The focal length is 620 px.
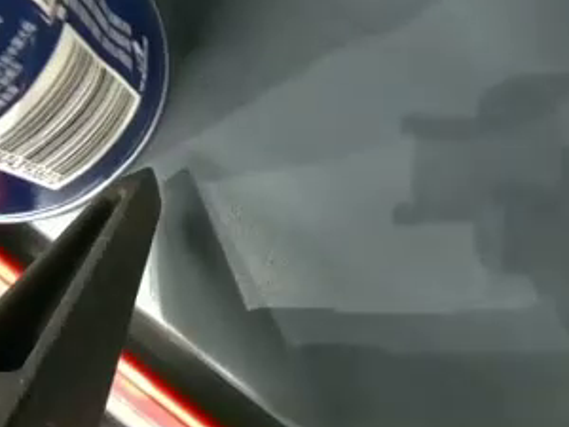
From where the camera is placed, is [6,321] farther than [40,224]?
No

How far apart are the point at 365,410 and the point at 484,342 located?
3.1 cm

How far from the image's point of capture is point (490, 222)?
0.140m

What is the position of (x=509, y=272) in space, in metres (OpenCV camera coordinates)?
(0.052, 0.014, 0.138)

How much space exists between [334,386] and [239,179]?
0.050 metres

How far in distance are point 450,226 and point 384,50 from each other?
45 millimetres

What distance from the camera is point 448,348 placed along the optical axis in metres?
0.136

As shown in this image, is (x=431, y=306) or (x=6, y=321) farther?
(x=431, y=306)

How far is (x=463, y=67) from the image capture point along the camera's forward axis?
0.147 m

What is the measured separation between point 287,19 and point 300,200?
0.044m

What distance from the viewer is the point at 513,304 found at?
137 mm

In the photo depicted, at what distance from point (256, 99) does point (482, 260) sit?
64mm

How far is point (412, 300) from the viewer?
0.452ft

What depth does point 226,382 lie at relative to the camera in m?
0.137

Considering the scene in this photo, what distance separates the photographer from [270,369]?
0.447ft

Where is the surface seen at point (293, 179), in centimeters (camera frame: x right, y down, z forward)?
(0.2, -0.8, 14.3)

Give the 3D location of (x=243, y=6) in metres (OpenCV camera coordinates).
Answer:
(-0.009, -0.049, 0.150)

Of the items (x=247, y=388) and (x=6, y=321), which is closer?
(x=6, y=321)

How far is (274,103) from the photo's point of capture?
0.480 feet

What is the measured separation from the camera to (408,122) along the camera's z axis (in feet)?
0.475
